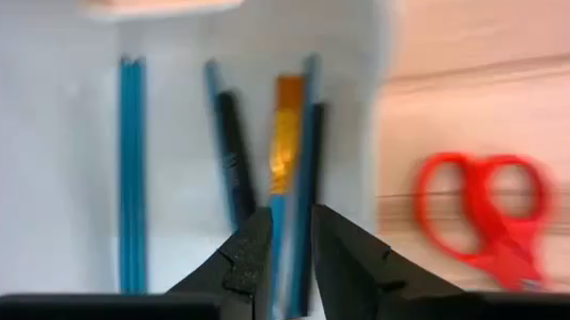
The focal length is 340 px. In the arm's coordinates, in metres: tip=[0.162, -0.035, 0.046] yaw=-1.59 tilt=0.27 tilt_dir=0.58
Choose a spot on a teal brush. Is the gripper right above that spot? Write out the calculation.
Teal brush: pixel (303, 178)
Spot straight below the gripper: (299, 183)
Gap right in the picture ≈ 0.002 m
Gap up in the picture ≈ 0.003 m
Picture right, in the arm's axes = (cos(yaw), sin(yaw)) = (cos(-1.59), sin(-1.59)) = (-0.019, -1.000)
Picture up, in the arm's axes = (-sin(yaw), cos(yaw)) = (1.000, -0.019)
Move = gap right · picture right + gap up · picture up = 0.002 · (-0.019, -1.000) + 0.003 · (1.000, -0.019) = (0.003, -0.002) m
Goal = tip + move = (0.162, -0.035) + (0.003, -0.002) = (0.165, -0.037) m
Distance to move = √(0.003² + (-0.002)²) = 0.004 m
Lined up (within 0.02 m)? 0.004 < 0.02, so yes
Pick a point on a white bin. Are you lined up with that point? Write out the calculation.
White bin: pixel (24, 125)
Spot straight below the gripper: (299, 183)
Gap right in the picture ≈ -0.123 m
Gap up in the picture ≈ 0.030 m
Picture right, in the arm's axes = (cos(yaw), sin(yaw)) = (cos(-1.59), sin(-1.59)) = (-0.019, -1.000)
Picture up, in the arm's axes = (-sin(yaw), cos(yaw)) = (1.000, -0.019)
Move = gap right · picture right + gap up · picture up = -0.123 · (-0.019, -1.000) + 0.030 · (1.000, -0.019) = (0.032, 0.122) m
Goal = tip + move = (0.162, -0.035) + (0.032, 0.122) = (0.194, 0.087) m
Distance to move = √(0.032² + 0.122²) = 0.126 m
Lined up (within 0.02 m)? 0.126 ≥ 0.02, so no
